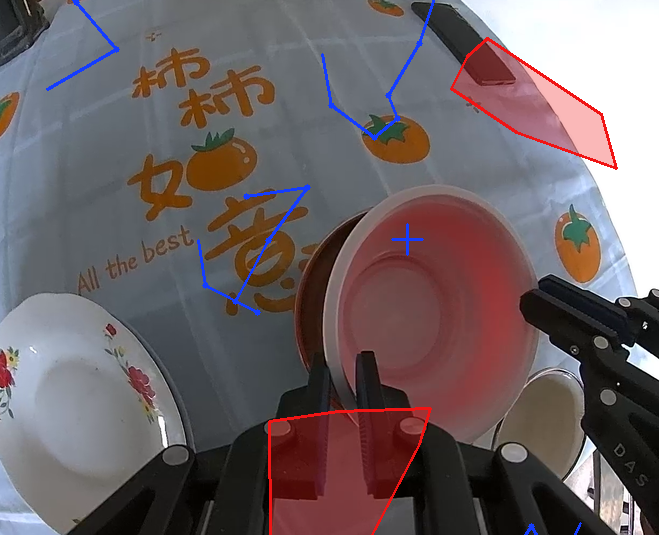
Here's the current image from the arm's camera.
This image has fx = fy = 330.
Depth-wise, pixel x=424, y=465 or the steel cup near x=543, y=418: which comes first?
pixel x=424, y=465

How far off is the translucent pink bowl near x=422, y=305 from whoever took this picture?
about 17.9cm

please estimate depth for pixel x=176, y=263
about 21.6cm

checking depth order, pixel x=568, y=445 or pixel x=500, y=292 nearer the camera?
pixel x=500, y=292

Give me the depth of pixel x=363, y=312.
about 17.3cm

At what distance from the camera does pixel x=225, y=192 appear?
about 23.4cm

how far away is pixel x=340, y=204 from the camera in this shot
about 24.6cm

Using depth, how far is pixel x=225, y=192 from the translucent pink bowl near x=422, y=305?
about 16.0cm

